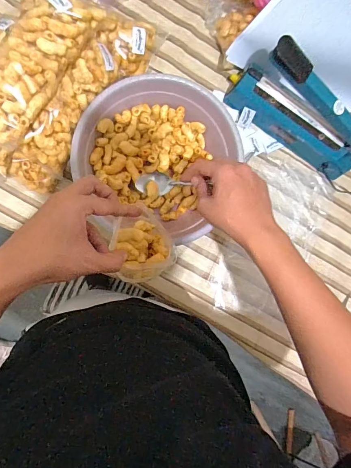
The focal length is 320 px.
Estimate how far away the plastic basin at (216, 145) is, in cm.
61.6
